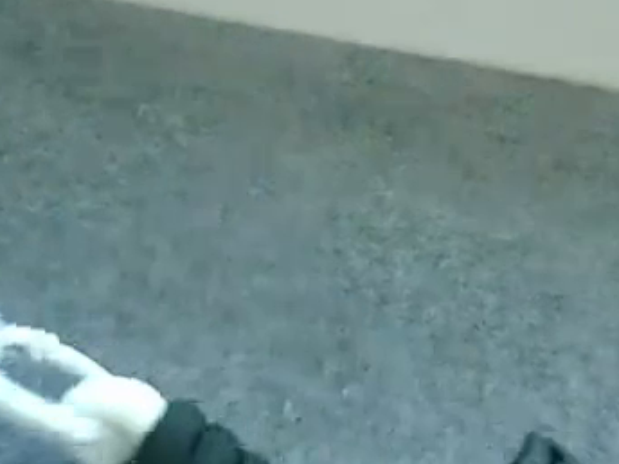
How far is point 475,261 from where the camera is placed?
1.202 ft

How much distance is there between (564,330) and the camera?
0.34 m

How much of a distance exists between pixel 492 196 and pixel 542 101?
8.6cm

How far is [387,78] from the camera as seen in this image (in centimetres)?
45.9

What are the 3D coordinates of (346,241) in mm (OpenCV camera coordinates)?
(16, 5, 367)

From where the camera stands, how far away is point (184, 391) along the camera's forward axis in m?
0.30

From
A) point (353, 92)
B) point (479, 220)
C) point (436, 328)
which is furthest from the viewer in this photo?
point (353, 92)

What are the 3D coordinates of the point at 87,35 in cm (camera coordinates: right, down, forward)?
(-12.6, -11.1, 45.9)

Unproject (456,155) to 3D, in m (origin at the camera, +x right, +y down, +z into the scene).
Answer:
(0.073, -0.038, 0.417)

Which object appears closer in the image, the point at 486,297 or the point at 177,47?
the point at 486,297

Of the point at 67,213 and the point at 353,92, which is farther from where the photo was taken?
the point at 353,92

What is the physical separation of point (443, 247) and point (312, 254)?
6.0cm

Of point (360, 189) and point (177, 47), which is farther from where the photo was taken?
point (177, 47)

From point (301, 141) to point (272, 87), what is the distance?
4.7 centimetres

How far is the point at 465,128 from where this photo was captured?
1.423ft

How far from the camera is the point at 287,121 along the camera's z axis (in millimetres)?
424

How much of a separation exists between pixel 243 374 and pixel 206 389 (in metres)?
0.02

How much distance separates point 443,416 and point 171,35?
27.5cm

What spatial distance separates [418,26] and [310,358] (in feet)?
0.77

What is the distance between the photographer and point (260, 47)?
0.47 metres

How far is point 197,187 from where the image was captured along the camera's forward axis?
381 mm

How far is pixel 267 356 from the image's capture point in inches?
12.44

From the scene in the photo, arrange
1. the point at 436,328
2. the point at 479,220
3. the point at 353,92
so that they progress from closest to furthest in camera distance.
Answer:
the point at 436,328 → the point at 479,220 → the point at 353,92
